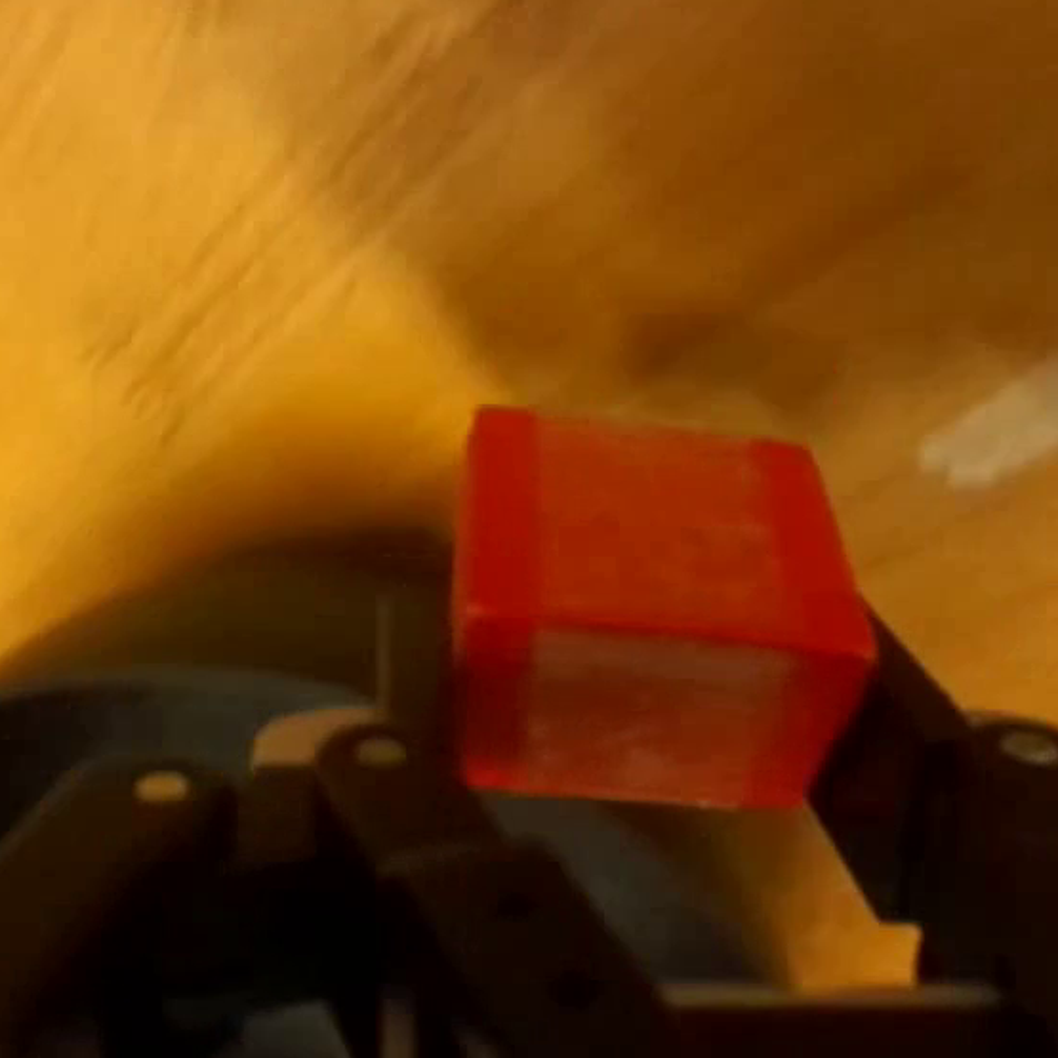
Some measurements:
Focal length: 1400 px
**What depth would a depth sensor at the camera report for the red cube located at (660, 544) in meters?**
0.157 meters

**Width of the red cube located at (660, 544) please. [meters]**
0.044 meters

